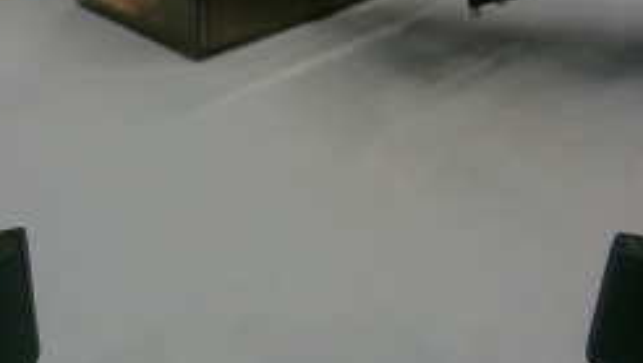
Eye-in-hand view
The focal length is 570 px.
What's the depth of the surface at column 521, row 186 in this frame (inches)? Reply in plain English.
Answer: Relative to the camera, the surface at column 521, row 186 sits at a depth of 10.2 in.
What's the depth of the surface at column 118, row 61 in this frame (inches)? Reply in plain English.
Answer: Relative to the camera, the surface at column 118, row 61 sits at a depth of 12.7 in.
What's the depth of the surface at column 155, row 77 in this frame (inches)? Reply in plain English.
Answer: Relative to the camera, the surface at column 155, row 77 sits at a depth of 12.3 in.
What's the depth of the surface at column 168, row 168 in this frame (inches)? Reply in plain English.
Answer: Relative to the camera, the surface at column 168, row 168 sits at a depth of 9.5 in.
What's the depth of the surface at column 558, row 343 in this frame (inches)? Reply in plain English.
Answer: Relative to the camera, the surface at column 558, row 343 sits at a depth of 7.4 in.
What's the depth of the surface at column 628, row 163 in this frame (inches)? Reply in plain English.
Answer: Relative to the camera, the surface at column 628, row 163 sits at a depth of 11.3 in.
